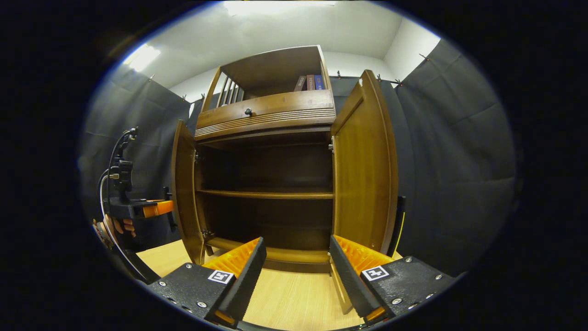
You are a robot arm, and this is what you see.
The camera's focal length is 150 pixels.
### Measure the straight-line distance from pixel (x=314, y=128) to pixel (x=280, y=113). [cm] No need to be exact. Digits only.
7

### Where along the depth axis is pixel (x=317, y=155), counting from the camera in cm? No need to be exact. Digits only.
50

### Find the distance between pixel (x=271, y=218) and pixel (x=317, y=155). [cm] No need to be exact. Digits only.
31

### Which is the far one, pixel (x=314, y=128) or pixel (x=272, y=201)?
pixel (x=272, y=201)

